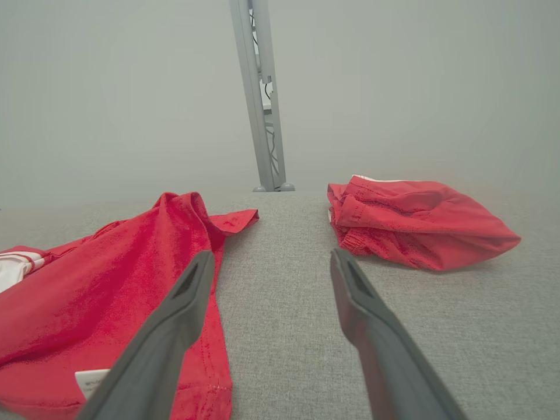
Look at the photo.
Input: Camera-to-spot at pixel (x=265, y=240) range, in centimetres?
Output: 32.4
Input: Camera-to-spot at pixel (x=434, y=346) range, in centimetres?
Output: 19.6
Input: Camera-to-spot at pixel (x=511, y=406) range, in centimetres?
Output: 15.8
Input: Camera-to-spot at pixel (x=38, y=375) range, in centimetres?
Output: 17.4
